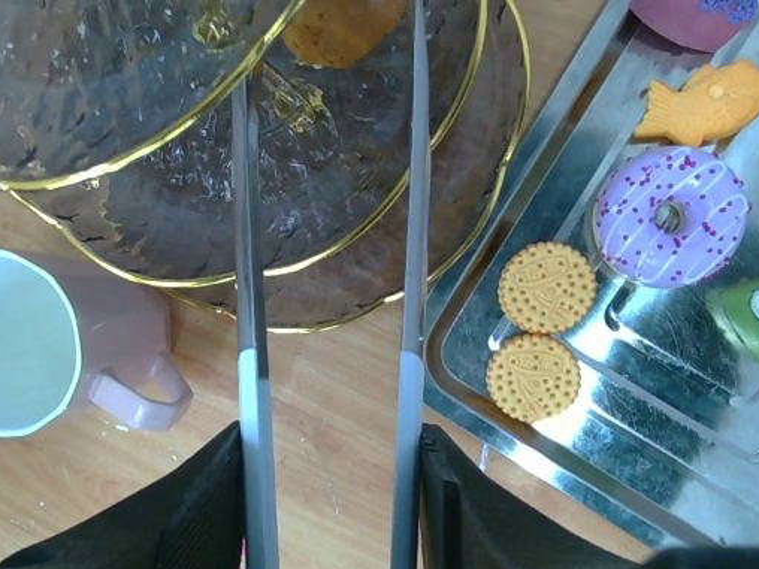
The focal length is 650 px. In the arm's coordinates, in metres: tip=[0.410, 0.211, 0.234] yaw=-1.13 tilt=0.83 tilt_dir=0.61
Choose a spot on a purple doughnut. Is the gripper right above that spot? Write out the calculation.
Purple doughnut: pixel (674, 185)
Where the gripper would land: (421, 369)
Offset right in the image ≈ 0.121 m
Offset up in the image ≈ 0.091 m
Image right, in the arm's axes = (cos(yaw), sin(yaw)) = (cos(-1.13), sin(-1.13)) = (0.427, -0.904)
Image up, in the arm's axes = (-sin(yaw), cos(yaw)) = (0.904, 0.427)
Move = offset right × image right + offset up × image up = 0.121 × (0.427, -0.904) + 0.091 × (0.904, 0.427) = (0.134, -0.071) m
New position = tip + move = (0.410, 0.211) + (0.134, -0.071) = (0.544, 0.140) m
Length of the move = √(0.134² + (-0.071)²) = 0.152 m
Lined up (within 0.02 m)? 0.152 ≥ 0.02, so no
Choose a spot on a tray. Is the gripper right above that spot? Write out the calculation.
Tray: pixel (719, 451)
Where the gripper would land: (421, 369)
Offset right in the image ≈ 0.158 m
Offset up in the image ≈ -0.041 m
Image right, in the arm's axes = (cos(yaw), sin(yaw)) = (cos(-1.13), sin(-1.13)) = (0.427, -0.904)
Image up, in the arm's axes = (-sin(yaw), cos(yaw)) = (0.904, 0.427)
Move = offset right × image right + offset up × image up = 0.158 × (0.427, -0.904) + (-0.041) × (0.904, 0.427) = (0.030, -0.160) m
New position = tip + move = (0.410, 0.211) + (0.030, -0.160) = (0.440, 0.051) m
Length of the move = √(0.030² + (-0.160)²) = 0.163 m
Lined up (within 0.02 m)? 0.163 ≥ 0.02, so no
